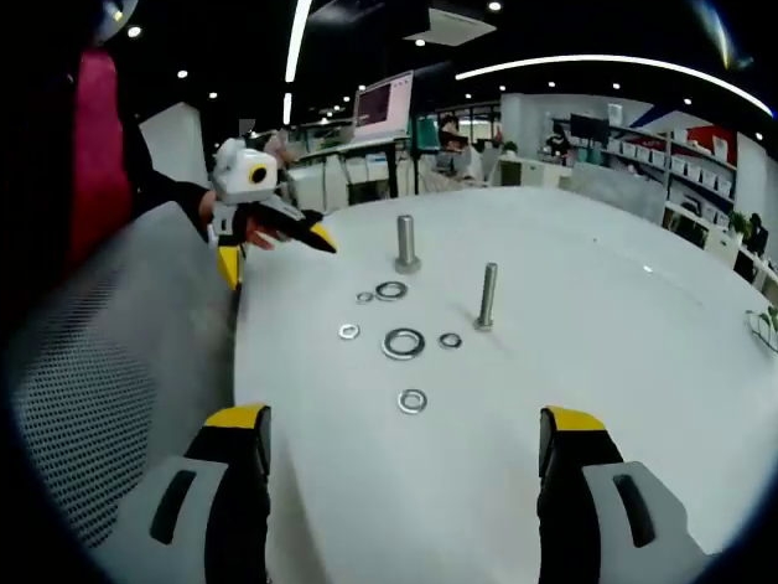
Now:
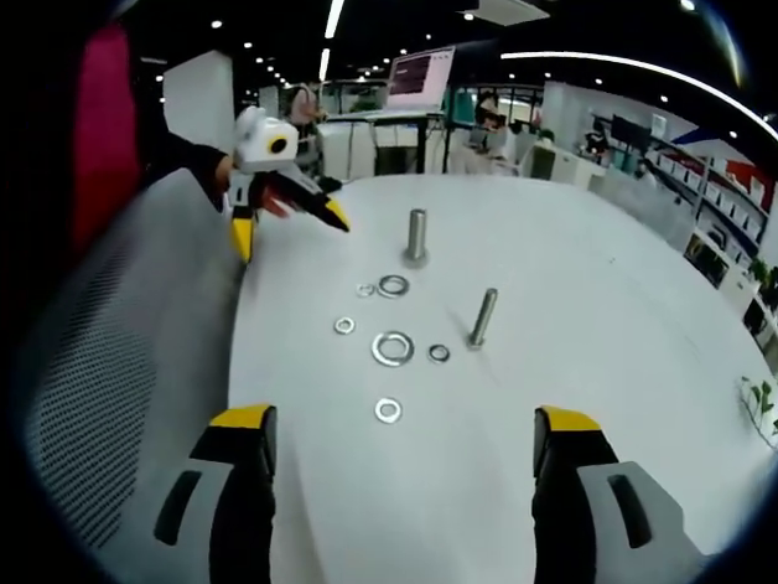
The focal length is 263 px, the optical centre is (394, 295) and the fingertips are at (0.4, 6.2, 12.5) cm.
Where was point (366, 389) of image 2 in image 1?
[381, 385]
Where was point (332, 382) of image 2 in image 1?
[346, 383]
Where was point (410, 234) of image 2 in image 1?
[400, 242]
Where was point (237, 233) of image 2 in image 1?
[223, 261]
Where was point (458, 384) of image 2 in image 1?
[475, 366]
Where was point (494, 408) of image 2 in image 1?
[517, 379]
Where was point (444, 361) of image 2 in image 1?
[456, 347]
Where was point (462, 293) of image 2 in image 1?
[462, 285]
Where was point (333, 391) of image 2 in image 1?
[349, 391]
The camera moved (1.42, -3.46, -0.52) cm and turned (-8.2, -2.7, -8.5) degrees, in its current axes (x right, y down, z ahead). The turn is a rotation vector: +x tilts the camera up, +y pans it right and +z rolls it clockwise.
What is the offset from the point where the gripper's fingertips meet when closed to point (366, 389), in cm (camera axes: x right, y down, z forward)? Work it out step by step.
Same point in image 1: (381, 385)
Lens distortion: small
Without the rotation = (381, 385) rotated by (8.2, 2.7, 8.5) degrees = (384, 343)
Disparity in y = 343 − 389 = -46 px
Pixels from centre = 343 − 295 = 48 px
Depth = (focal length × move down − pixels from centre × move ahead) ÷ disparity = (263 × (-3.46) − 48 × (-0.52)) ÷ (-46) = (-909.98 − (-24.96)) ÷ (-46) = -885.02 ÷ (-46) = 19.2 cm
Right of the camera ≈ -2.2 cm
Down from the camera ≈ 7.2 cm
Offset = (right, down, depth) − fingertips = (-2.2, 7.2, 19.2) − (0.4, 6.2, 12.5) = (-2.6, 1.0, 6.7) cm
If I closed now, would that point be between the fingertips? no
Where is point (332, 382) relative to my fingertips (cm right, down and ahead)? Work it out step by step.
Same point in image 1: (346, 383)
Lens distortion: small
Without the rotation = (346, 383) rotated by (8.2, 2.7, 8.5) degrees = (351, 336)
Disparity in y = 336 − 382 = -46 px
Pixels from centre = 336 − 295 = 41 px
Depth = (focal length × move down − pixels from centre × move ahead) ÷ disparity = (263 × (-3.46) − 41 × (-0.52)) ÷ (-46) = (-909.98 − (-21.32)) ÷ (-46) = -888.66 ÷ (-46) = 19.3 cm
Right of the camera ≈ -4.8 cm
Down from the camera ≈ 6.8 cm
Offset = (right, down, depth) − fingertips = (-4.8, 6.8, 19.3) − (0.4, 6.2, 12.5) = (-5.2, 0.6, 6.8) cm
If I closed now, would that point be between the fingertips? no
